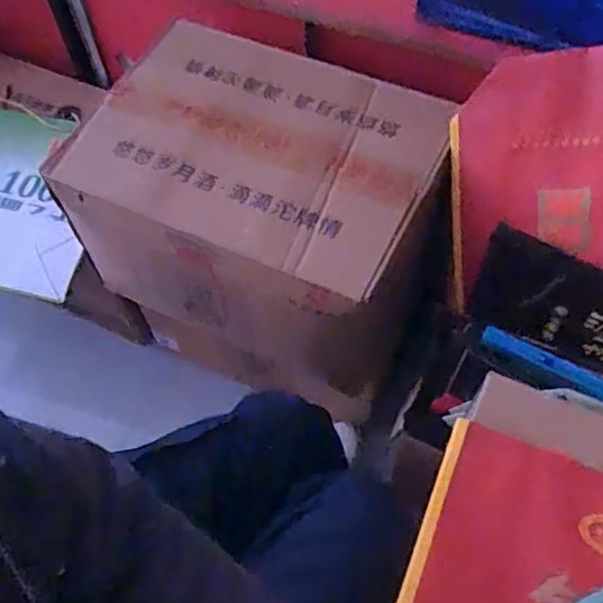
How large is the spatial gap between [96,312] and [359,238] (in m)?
0.711

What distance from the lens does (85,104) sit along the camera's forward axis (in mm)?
1284

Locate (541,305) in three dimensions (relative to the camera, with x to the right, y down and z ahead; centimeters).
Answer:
(26.3, 0.5, 73.0)

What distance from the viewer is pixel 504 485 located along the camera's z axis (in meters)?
0.579

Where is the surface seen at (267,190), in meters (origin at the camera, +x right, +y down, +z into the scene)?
(-0.039, -0.129, 0.781)

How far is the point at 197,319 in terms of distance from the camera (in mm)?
903

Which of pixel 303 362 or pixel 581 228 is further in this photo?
pixel 303 362

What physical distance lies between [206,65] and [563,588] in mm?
727

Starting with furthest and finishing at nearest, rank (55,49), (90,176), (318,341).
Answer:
(55,49) → (318,341) → (90,176)

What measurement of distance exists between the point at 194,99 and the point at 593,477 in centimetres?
64.7

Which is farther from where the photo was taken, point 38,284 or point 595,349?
point 38,284

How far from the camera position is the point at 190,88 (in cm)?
89.3

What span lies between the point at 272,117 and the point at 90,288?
0.590 m

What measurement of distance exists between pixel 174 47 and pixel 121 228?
265mm

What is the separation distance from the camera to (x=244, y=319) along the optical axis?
86.6 centimetres

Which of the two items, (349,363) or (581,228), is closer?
(581,228)

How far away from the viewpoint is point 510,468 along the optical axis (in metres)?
0.581

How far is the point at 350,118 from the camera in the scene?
2.788 ft

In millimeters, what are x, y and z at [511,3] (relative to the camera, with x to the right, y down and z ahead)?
(257, -365, 818)

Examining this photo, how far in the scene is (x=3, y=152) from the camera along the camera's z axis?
3.737ft

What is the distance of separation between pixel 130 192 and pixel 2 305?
603 millimetres

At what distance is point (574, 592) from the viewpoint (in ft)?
1.775

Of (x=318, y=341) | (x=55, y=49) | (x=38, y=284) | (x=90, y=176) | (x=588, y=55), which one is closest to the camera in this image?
(x=588, y=55)
